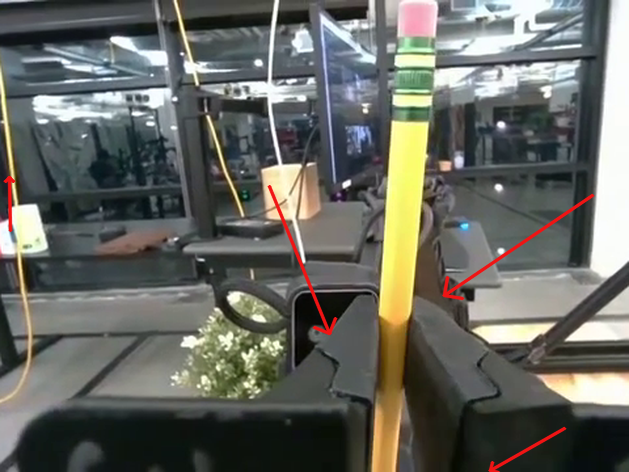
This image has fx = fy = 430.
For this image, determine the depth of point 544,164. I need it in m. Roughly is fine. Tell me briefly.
The camera is separated from point 544,164 by 3.2 m.
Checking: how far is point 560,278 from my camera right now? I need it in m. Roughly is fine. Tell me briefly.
The depth of point 560,278 is 3.2 m.
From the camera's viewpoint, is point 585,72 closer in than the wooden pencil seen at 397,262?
no
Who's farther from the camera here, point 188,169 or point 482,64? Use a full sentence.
From the camera's viewpoint, the farther of point 188,169 and point 482,64 is point 482,64.
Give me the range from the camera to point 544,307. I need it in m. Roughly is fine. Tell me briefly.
The photo places point 544,307 at a depth of 2.8 m.
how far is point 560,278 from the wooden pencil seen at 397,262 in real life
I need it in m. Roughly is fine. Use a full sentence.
The distance separating the wooden pencil seen at 397,262 and point 560,278 is roughly 3.7 m.
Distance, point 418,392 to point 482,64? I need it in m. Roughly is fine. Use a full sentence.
Measured in 3D, the distance from point 418,392 to point 482,64 is 3.6 m.
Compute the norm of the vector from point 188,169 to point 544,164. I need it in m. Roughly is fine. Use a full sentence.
The actual distance between point 188,169 and point 544,164 is close to 3.0 m.
